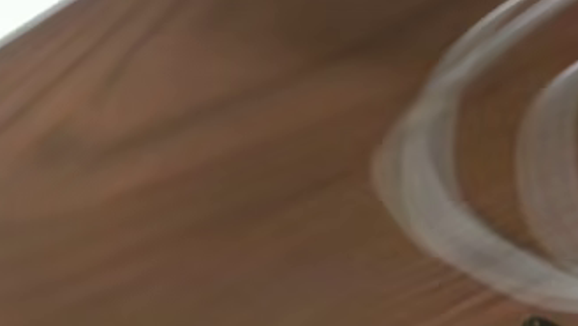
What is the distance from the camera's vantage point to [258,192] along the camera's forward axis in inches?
10.60

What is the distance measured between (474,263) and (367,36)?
0.369ft

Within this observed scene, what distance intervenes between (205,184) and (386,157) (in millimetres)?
85

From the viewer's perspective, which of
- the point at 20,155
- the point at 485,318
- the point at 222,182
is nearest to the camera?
the point at 485,318

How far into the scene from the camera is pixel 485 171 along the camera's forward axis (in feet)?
0.839

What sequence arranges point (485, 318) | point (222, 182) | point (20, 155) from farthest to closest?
point (20, 155) > point (222, 182) > point (485, 318)

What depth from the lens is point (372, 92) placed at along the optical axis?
10.66 inches

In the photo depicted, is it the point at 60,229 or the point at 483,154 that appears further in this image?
the point at 60,229

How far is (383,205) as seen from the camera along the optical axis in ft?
0.851

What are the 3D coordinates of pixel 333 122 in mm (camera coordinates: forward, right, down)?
(271, 20, -19)

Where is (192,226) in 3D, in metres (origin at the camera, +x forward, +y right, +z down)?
(0.271, -0.046, 0.030)

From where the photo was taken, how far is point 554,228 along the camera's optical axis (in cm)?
24.7

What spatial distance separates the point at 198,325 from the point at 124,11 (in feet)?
0.555

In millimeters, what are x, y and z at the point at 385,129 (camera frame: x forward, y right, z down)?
(266, 42, -15)

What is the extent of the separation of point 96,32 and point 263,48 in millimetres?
95

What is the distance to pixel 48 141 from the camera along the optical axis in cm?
29.3

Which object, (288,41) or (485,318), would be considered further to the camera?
(288,41)

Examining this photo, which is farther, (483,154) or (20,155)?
(20,155)

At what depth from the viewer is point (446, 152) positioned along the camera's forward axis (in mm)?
260

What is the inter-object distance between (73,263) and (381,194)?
154mm

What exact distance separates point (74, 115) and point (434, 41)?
18.2cm

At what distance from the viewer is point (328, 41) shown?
27.9 centimetres

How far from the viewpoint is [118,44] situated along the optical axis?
29.8 cm
